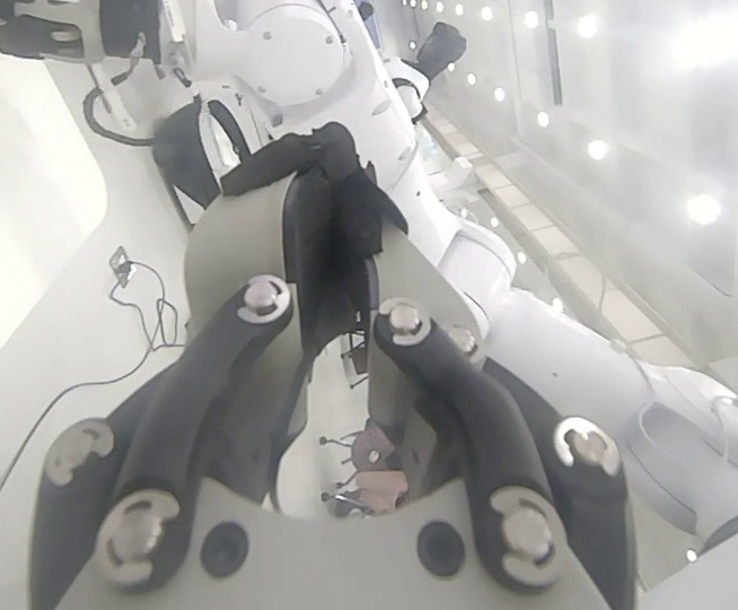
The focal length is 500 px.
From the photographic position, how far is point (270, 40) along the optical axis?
317mm

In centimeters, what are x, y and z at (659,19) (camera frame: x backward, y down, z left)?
(-488.3, -301.8, -304.9)

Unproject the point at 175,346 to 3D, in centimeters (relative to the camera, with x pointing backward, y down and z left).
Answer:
(-209.4, 13.4, 79.4)

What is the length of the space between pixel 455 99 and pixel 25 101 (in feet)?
26.414

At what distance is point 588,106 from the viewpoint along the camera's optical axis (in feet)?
20.292

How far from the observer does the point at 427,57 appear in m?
2.159

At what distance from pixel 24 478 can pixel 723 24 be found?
6.052 metres

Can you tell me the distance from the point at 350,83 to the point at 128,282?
1.689 metres

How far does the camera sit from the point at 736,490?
0.491 metres

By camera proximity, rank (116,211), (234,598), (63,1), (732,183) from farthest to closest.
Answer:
(732,183) > (116,211) > (63,1) > (234,598)

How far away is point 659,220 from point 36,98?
687.6 centimetres

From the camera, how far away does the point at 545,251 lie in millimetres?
7184

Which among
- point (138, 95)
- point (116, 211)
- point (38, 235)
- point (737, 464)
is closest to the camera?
point (38, 235)

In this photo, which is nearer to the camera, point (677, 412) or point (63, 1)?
point (63, 1)

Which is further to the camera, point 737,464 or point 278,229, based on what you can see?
point 737,464

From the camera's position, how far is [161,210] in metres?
2.158

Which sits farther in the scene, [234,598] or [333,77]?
[333,77]

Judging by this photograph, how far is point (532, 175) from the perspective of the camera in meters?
7.546

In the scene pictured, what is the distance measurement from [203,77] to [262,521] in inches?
13.50

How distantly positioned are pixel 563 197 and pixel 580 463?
7.834 metres

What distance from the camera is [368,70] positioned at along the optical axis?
374mm

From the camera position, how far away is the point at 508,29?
694.8cm

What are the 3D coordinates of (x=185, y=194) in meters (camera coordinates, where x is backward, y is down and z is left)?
(-2.354, -0.557, 0.906)
